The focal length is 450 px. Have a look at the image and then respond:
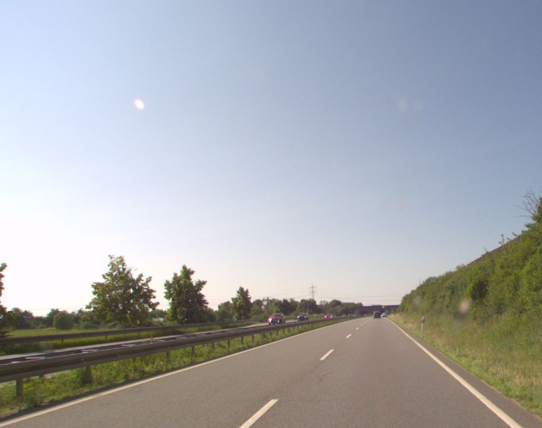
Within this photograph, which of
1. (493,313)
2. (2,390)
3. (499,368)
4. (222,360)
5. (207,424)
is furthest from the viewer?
(493,313)

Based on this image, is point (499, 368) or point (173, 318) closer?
point (499, 368)

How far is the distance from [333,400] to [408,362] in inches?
220

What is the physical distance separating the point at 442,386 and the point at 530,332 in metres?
9.61

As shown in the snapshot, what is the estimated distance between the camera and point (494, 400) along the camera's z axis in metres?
6.28

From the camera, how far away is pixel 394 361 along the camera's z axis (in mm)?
12158

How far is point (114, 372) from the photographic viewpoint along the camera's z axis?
471 inches

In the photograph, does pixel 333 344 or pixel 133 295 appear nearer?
pixel 333 344

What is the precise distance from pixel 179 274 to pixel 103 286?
16.0 meters

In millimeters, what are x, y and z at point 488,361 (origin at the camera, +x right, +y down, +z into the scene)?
(5125, 3372, 9491)

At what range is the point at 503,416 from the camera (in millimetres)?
5313

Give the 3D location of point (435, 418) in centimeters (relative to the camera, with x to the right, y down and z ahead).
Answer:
(221, 272, 545)

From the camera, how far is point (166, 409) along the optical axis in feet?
24.0

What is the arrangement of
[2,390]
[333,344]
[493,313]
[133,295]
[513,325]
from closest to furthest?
[2,390] → [513,325] → [333,344] → [493,313] → [133,295]

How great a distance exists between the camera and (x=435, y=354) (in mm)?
13750

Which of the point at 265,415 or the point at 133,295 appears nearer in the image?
the point at 265,415

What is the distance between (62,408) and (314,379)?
4670mm

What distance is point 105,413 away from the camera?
7313 millimetres

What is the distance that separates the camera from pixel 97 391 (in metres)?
9.74

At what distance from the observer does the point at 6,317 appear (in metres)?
27.6

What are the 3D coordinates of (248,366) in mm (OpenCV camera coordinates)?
(-625, 4330, 12863)

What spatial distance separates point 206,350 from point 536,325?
13165 millimetres

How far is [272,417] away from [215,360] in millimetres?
9082
